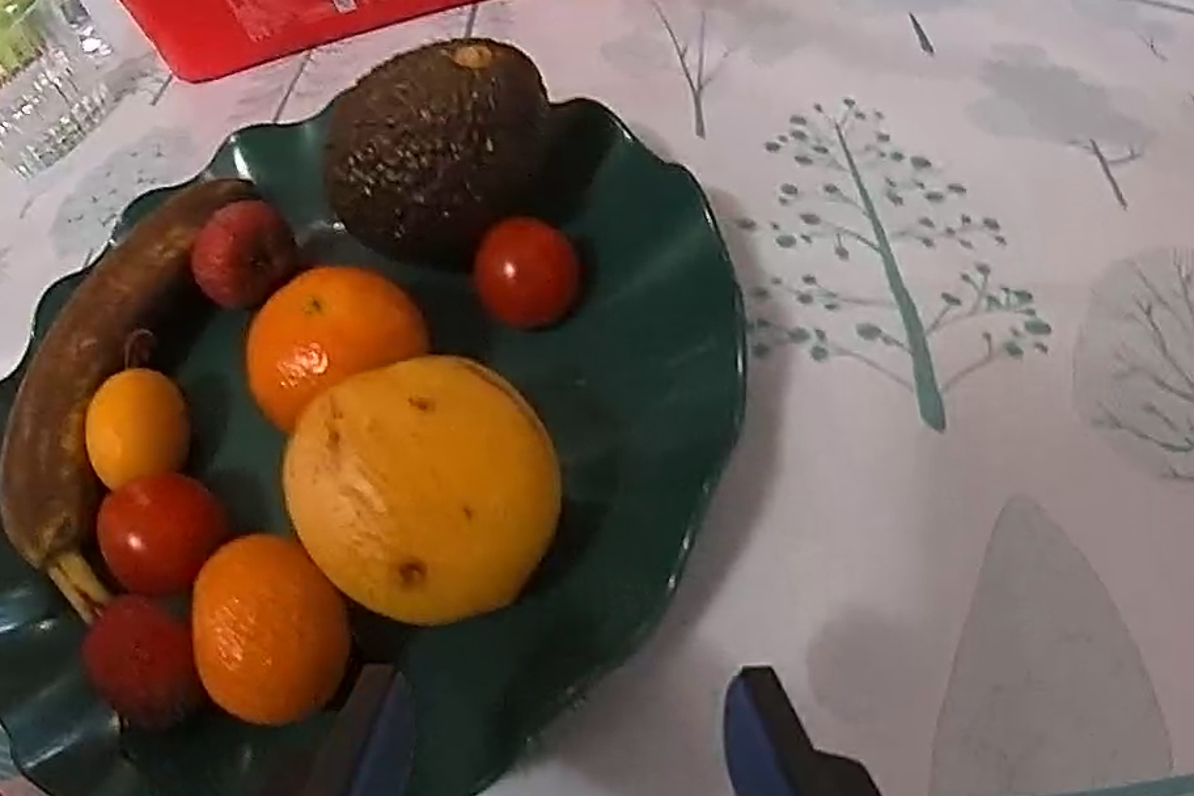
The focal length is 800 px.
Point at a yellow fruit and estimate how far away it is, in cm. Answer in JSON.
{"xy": [422, 488], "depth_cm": 14.0}
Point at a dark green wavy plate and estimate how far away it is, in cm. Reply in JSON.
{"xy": [640, 382], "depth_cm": 18.5}
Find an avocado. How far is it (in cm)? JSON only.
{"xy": [436, 145], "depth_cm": 18.0}
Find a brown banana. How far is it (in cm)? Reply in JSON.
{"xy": [51, 494], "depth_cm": 19.1}
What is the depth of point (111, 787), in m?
0.156
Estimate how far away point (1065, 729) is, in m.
0.139
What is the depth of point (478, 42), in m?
0.178
